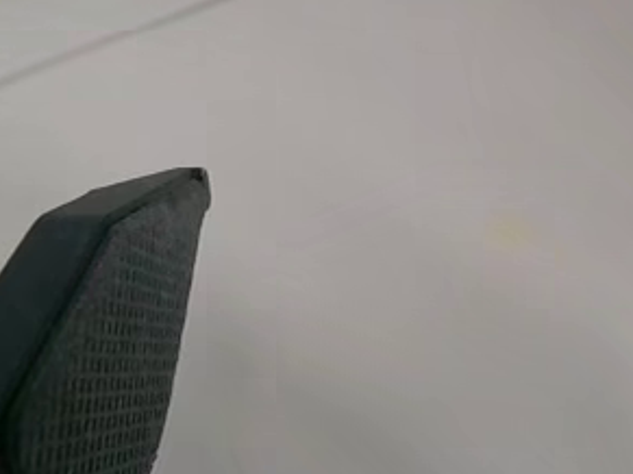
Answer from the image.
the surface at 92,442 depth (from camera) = 7.5 centimetres
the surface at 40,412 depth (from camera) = 6.7 centimetres
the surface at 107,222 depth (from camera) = 7.9 centimetres
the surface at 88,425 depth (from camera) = 7.4 centimetres
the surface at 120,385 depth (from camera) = 8.0 centimetres
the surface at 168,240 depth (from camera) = 9.3 centimetres
